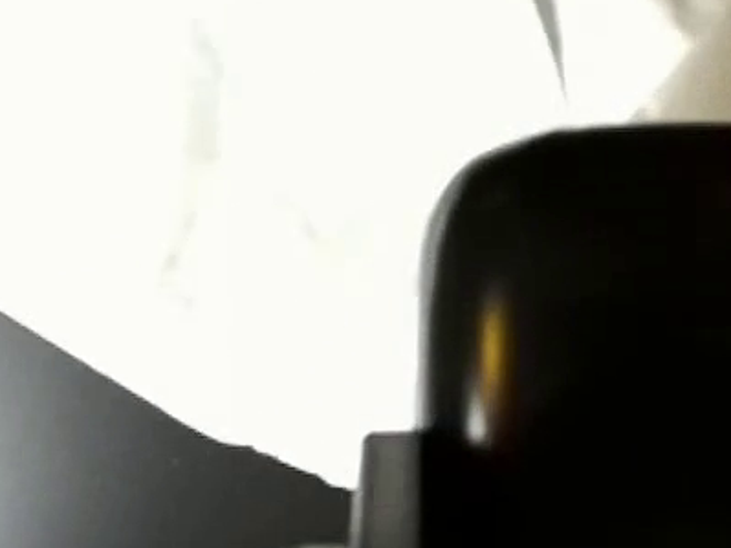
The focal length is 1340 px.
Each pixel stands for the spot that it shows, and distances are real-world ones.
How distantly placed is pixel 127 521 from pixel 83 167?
67 millimetres

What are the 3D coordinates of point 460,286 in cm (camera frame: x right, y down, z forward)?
(1.1, 0.2, 15.8)

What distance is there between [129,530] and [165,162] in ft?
0.232

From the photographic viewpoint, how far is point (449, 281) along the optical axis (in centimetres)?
15.9

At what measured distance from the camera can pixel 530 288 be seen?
0.153 metres

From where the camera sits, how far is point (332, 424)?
24.5 centimetres

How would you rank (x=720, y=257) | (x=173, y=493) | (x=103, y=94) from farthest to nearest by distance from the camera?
(x=173, y=493) > (x=103, y=94) > (x=720, y=257)

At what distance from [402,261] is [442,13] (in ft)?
0.141

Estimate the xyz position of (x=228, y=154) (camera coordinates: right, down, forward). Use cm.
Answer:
(-2.3, -2.0, 23.2)

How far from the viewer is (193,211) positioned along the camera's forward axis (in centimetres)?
23.4

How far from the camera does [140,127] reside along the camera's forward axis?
0.752 ft

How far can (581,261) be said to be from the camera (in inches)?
5.99

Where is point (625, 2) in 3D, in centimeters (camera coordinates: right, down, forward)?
(4.5, -4.7, 23.5)

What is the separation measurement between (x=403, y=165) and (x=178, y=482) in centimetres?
7.3

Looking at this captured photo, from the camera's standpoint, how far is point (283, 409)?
0.245 m

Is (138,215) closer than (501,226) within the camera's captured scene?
No

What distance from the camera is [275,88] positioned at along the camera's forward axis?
22.9 cm

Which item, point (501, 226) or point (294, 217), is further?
point (294, 217)

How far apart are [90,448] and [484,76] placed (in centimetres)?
9.8

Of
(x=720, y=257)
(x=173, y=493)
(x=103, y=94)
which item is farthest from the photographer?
(x=173, y=493)

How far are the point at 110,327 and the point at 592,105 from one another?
93 millimetres

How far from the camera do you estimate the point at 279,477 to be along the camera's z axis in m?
0.251
